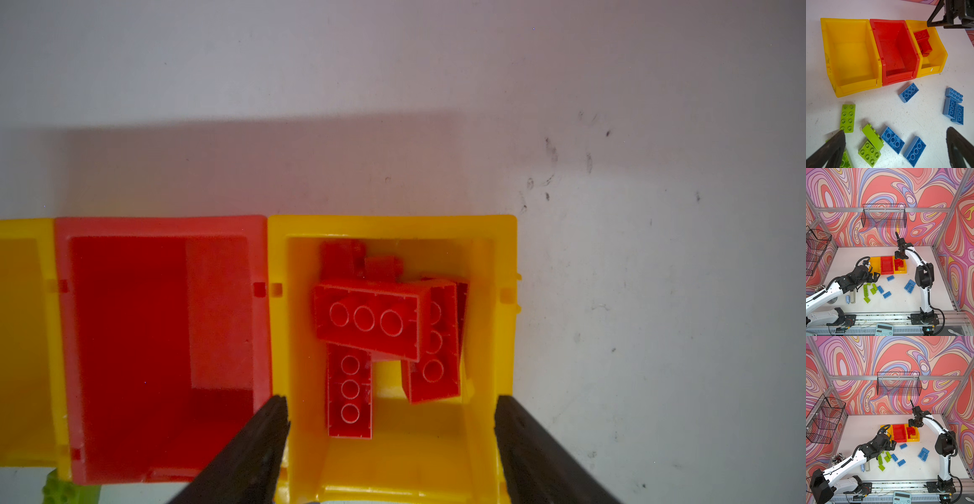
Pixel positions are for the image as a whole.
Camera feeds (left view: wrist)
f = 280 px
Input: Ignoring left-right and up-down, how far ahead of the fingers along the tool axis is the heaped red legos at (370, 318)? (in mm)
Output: 57 mm
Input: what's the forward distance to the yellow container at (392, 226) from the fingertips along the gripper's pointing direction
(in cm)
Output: 6.3 cm
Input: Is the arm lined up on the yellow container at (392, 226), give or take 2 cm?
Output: no
